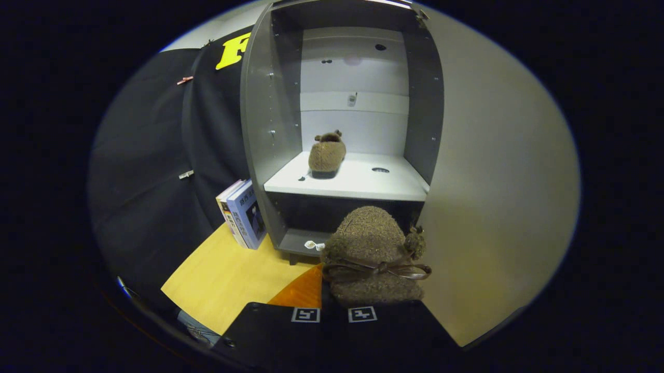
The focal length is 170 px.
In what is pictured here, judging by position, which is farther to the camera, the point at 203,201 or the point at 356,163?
the point at 203,201

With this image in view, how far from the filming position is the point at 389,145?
0.515 m

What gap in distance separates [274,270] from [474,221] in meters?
0.517

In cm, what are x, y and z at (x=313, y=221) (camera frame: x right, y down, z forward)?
(-6.8, 9.5, 49.0)

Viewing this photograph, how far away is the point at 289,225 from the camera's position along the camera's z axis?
1.510 feet

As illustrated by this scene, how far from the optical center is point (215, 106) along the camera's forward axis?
0.563m

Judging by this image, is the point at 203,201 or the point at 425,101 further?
the point at 203,201

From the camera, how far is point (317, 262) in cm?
48.8

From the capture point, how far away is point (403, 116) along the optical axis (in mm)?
449

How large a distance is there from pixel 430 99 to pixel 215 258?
32.06 inches

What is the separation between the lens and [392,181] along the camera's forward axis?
33.7 cm

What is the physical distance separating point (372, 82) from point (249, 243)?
2.330ft

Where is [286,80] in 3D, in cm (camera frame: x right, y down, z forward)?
(-12.4, -32.5, 32.0)

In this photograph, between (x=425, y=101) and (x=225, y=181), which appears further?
(x=225, y=181)

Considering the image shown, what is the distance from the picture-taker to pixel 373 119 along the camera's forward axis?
0.471m

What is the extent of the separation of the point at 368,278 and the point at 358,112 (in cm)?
50.8

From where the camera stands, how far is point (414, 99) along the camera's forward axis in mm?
357
